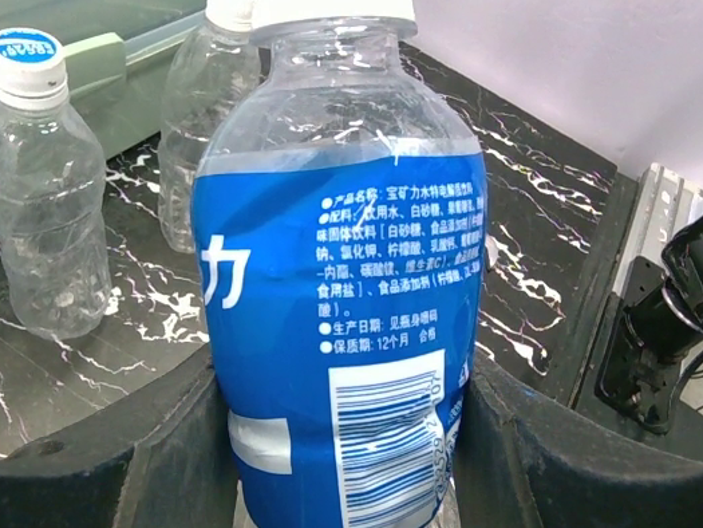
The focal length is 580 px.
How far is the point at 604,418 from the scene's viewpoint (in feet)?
1.594

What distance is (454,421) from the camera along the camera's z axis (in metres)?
0.107

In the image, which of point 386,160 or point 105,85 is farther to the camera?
point 105,85

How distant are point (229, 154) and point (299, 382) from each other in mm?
40

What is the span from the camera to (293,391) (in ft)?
0.315

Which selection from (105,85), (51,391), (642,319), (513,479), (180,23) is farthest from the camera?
(642,319)

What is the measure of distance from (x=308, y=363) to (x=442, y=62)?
2.527 feet

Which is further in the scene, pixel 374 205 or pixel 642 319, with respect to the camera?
pixel 642 319

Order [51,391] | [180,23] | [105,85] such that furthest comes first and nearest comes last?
1. [180,23]
2. [105,85]
3. [51,391]

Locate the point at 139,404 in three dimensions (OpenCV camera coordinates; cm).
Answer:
(-3.5, 2.3, 9.4)

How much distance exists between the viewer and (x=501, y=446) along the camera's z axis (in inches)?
3.53

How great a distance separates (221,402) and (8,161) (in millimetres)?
222

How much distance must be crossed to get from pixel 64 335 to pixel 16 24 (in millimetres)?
199

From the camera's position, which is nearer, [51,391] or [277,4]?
[277,4]

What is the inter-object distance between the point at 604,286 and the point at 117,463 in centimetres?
59.6

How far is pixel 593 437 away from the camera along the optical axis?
0.080m

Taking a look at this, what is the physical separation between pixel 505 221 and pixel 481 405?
52.3 centimetres

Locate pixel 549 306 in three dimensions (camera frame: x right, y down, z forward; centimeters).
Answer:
(18.9, 4.0, 54.8)

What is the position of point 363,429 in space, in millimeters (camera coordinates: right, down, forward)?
(2, 28, 97)

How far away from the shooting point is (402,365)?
0.096 meters

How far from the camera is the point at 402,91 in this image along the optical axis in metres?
0.101

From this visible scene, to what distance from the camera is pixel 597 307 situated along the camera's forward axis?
22.29 inches

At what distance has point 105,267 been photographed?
38.8cm
